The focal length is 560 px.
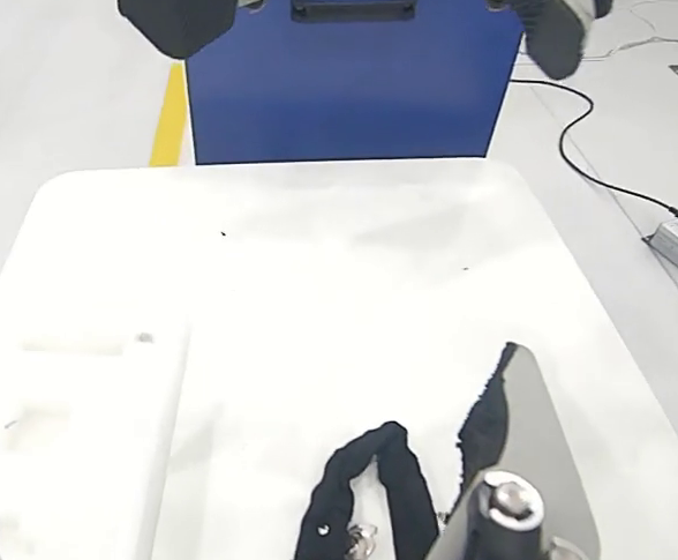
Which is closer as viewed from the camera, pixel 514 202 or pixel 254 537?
pixel 254 537

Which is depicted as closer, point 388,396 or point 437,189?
point 388,396

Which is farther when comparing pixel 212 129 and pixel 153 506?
pixel 212 129

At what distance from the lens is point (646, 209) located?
181.5 centimetres

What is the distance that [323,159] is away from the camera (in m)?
0.80

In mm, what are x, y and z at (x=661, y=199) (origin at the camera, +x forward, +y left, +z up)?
(1868, -947, 237)

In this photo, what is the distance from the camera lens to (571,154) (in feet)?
6.64

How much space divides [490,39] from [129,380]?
1.899 ft

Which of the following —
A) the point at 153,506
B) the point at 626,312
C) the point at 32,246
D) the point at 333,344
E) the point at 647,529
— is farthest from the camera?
the point at 626,312

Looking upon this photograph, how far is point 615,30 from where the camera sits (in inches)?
110.35

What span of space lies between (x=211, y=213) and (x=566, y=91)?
2.07 m

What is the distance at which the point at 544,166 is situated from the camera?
1.95 meters

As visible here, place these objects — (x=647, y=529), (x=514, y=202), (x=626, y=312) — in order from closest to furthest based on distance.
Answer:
(x=647, y=529), (x=514, y=202), (x=626, y=312)

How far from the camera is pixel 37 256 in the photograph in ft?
1.82

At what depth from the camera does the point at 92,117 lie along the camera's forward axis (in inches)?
77.13

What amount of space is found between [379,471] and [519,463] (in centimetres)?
33.6

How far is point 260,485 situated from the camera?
0.40 metres

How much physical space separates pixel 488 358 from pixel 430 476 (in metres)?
0.13

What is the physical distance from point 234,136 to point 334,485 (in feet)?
1.71

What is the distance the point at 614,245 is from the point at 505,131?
0.62 metres

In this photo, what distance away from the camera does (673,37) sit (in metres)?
2.80

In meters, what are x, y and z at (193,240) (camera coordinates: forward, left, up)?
(0.599, 0.159, 0.044)

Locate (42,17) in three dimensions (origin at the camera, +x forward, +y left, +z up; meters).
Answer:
(2.633, 1.497, 1.363)
